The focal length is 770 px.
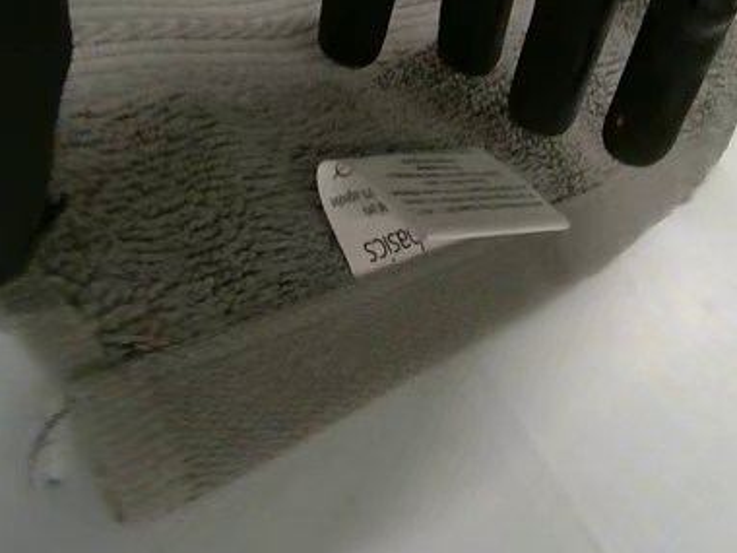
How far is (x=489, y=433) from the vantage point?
13.2 centimetres

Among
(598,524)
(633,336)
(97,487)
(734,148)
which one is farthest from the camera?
(734,148)

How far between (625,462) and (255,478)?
0.073 m

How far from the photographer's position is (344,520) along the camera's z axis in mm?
110

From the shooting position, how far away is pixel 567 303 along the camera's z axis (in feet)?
0.542

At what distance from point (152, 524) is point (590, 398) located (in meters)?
0.089

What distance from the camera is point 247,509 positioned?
0.343 feet

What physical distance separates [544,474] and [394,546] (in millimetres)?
35

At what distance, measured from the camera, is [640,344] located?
0.171 meters

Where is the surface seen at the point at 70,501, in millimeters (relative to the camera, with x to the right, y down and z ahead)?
(-37, 28, 95)

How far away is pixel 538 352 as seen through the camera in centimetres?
15.2

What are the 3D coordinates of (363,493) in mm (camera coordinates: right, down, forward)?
(-1, 32, 113)

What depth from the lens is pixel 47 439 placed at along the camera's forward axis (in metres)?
0.098

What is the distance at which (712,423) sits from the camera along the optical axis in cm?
16.5

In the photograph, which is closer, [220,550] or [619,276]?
[220,550]

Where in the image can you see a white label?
(433, 210)

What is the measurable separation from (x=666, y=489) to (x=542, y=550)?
0.120ft

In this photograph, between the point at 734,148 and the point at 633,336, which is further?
the point at 734,148
